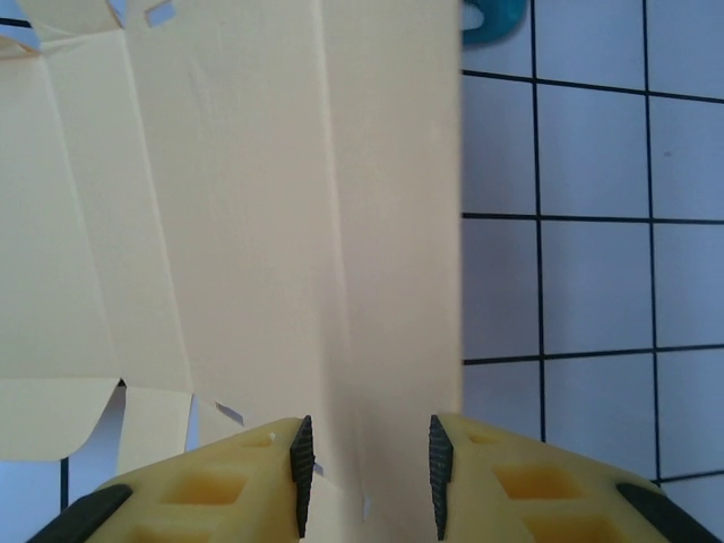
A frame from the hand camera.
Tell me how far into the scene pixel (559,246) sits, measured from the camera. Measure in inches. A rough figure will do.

13 inches

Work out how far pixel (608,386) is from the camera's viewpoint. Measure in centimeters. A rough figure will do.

33 centimeters

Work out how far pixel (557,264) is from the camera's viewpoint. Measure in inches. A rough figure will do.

13 inches

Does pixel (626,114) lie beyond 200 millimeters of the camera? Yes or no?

yes

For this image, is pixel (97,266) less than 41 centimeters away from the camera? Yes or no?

yes

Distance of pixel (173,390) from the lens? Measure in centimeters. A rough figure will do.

21 centimeters

